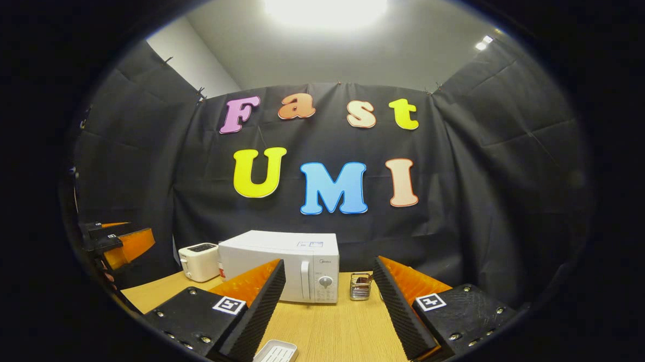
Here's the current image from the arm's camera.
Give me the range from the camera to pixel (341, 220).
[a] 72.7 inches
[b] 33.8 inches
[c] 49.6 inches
[b] 33.8 inches
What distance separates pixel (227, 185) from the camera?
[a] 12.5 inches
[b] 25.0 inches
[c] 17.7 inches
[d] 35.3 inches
[d] 35.3 inches
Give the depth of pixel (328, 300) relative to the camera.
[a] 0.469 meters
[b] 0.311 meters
[a] 0.469 meters
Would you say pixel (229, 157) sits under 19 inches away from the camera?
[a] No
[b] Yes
[a] No
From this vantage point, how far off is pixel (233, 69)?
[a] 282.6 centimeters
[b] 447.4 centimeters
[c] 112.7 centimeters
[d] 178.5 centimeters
[d] 178.5 centimeters
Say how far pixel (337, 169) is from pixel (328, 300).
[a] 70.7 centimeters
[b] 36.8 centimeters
[a] 70.7 centimeters
